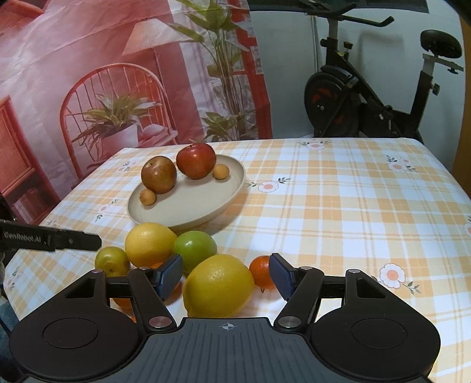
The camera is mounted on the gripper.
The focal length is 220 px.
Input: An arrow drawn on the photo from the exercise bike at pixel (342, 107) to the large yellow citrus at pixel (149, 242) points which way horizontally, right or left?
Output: Left.
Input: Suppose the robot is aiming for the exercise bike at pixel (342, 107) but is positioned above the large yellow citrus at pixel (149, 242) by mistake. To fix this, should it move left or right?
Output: Right.
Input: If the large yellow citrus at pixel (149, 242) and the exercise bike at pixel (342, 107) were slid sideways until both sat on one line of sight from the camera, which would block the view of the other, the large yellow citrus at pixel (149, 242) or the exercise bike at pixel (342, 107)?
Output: The large yellow citrus.
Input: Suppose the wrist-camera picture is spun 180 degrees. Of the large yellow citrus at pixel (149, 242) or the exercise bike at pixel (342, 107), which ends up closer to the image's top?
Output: The large yellow citrus.
